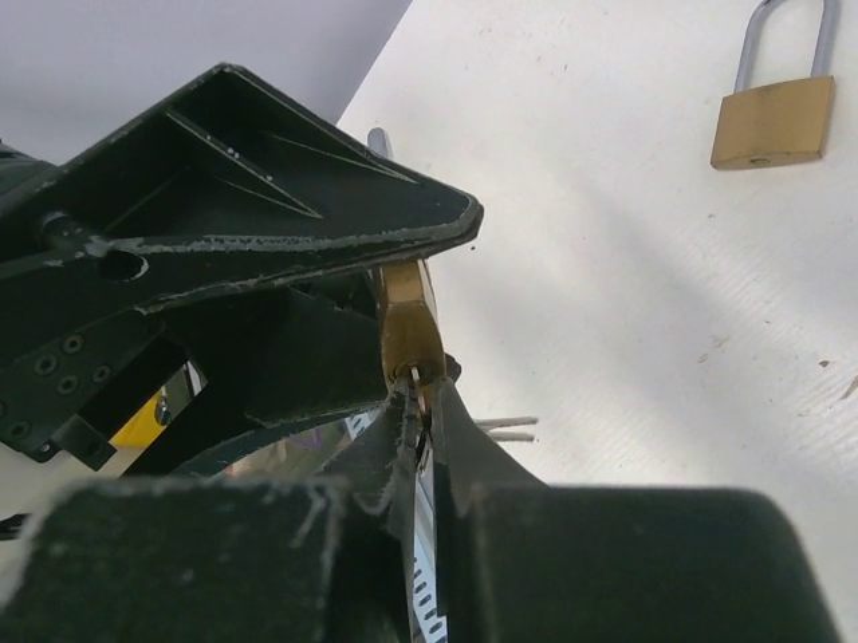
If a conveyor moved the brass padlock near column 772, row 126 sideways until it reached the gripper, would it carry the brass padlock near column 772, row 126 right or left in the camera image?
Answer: Left.
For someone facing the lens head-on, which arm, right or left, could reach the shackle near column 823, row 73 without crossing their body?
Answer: Left.
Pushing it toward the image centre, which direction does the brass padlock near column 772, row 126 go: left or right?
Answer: Left.
